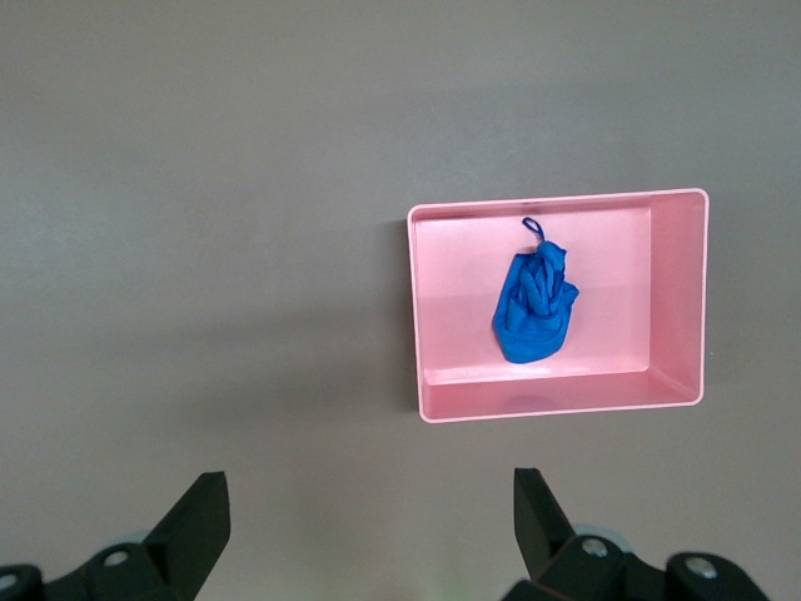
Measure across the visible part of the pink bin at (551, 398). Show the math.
True span: about 33.0 cm
Opposite edges: (413, 314), (705, 297)
Span in the image = sqrt((705 - 413)^2 + (314 - 297)^2) = 292 px
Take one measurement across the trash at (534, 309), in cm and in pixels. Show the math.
True span: about 15.8 cm
Opposite edges: (519, 363), (554, 243)
Span in the image = sqrt((554 - 519)^2 + (363 - 243)^2) = 125 px
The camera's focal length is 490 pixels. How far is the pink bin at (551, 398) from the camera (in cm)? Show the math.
Distance from the camera = focal length * true span / span in the image = 490 * 33.0 / 292 = 55.4 cm
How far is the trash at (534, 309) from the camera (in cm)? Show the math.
Distance from the camera = focal length * true span / span in the image = 490 * 15.8 / 125 = 61.9 cm
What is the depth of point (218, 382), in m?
0.634
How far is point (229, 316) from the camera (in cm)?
62.0
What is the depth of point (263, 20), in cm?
56.3
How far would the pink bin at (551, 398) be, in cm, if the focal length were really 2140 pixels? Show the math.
Distance from the camera = focal length * true span / span in the image = 2140 * 33.0 / 292 = 241.8 cm
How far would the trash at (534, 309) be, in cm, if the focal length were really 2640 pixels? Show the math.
Distance from the camera = focal length * true span / span in the image = 2640 * 15.8 / 125 = 333.7 cm
